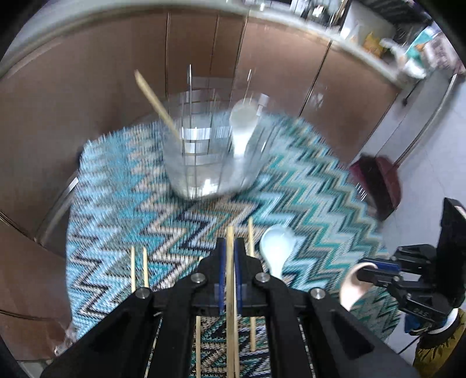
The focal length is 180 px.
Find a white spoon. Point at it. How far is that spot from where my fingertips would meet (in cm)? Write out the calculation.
Where the fingertips would meet: at (230, 242), depth ≈ 13.1 cm
White spoon: at (277, 240), depth ≈ 23.9 cm
Ahead = object depth − fingertip depth = 23.9 − 13.1 = 10.8 cm
Right of the fingertips ≈ 6.6 cm
Down from the fingertips ≈ 2.8 cm
Distance = √(ahead² + right² + down²) = √(10.8² + 6.6² + 2.8²) = 13.0 cm
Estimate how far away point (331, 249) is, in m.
0.257
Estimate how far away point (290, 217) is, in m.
0.280
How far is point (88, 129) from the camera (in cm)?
28.1
